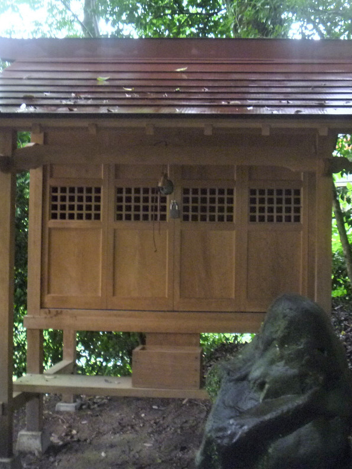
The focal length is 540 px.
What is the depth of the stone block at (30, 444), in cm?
561.3
